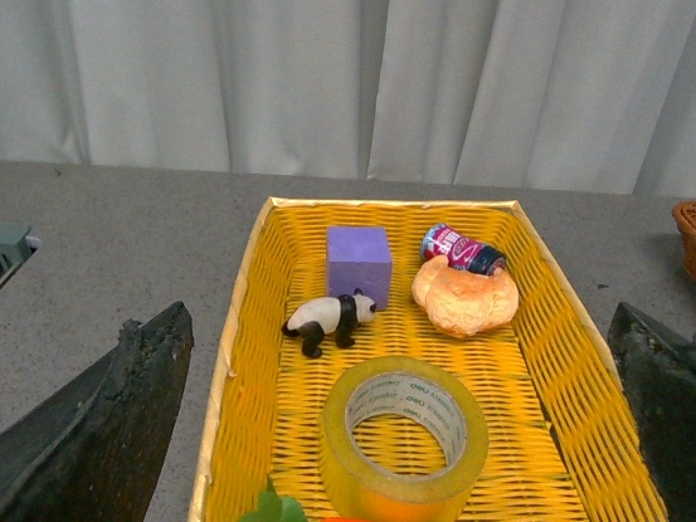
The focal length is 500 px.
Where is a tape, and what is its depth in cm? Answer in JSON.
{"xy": [404, 386], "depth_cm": 37.3}
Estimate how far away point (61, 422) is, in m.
0.07
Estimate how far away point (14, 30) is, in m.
0.62
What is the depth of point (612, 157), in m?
0.70
